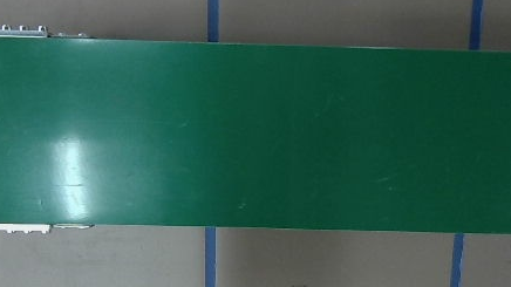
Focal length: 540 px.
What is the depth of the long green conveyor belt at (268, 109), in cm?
43.6
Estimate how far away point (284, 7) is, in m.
0.493
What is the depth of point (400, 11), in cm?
49.5
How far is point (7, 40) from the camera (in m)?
0.425
